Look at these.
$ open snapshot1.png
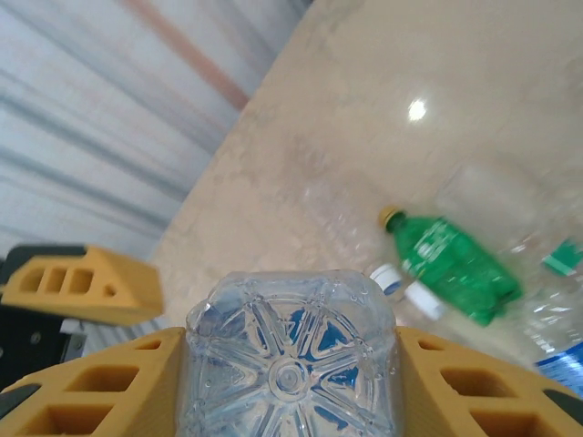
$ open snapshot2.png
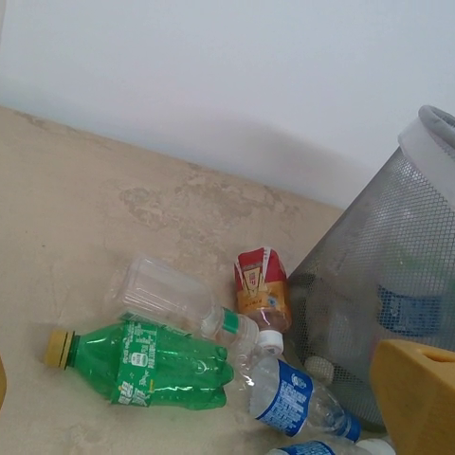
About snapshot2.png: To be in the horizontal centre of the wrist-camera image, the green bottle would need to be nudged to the right.
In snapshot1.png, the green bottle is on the right.
